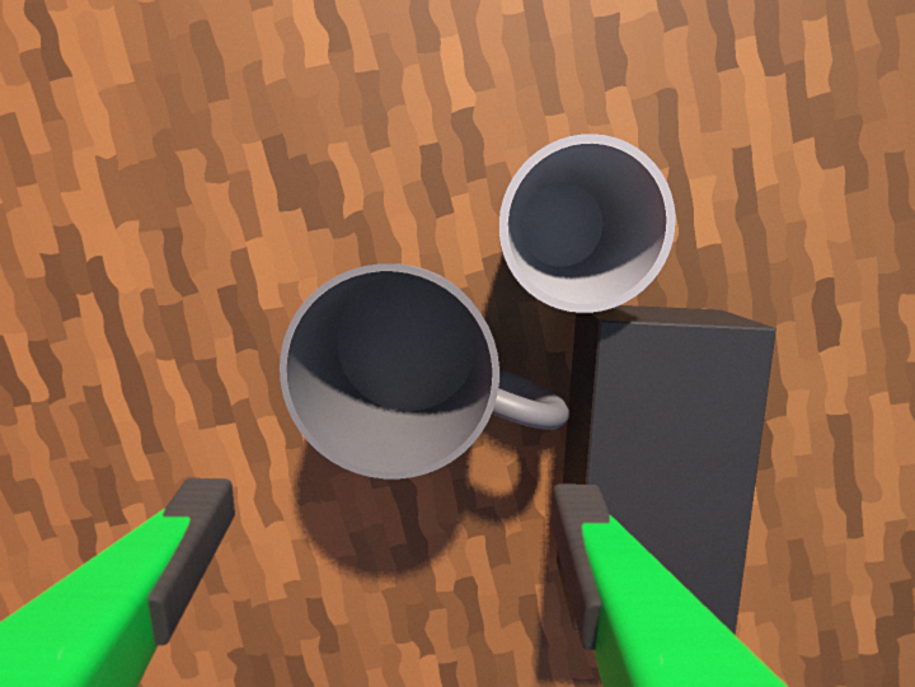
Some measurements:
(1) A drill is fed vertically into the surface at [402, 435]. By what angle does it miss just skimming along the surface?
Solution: 5°
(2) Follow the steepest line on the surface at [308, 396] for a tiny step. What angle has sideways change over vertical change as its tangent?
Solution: 4°
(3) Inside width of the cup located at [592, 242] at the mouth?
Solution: 5.3 centimeters
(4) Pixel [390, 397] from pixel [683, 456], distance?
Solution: 12.8 centimeters
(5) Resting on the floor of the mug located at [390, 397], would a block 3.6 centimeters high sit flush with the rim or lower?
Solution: Yes
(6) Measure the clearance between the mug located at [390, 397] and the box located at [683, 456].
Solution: 0.6 centimeters
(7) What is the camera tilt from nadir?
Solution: 10°
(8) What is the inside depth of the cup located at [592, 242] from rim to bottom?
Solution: 6.3 centimeters
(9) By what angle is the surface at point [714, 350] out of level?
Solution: 0°
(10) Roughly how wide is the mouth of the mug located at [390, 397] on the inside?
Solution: 7.3 centimeters
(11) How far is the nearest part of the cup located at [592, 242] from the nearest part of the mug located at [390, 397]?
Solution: 1.7 centimeters
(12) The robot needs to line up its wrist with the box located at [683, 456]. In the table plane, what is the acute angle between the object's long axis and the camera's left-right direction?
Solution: 87°
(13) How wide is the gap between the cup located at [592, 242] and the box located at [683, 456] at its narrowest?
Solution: 0.6 centimeters
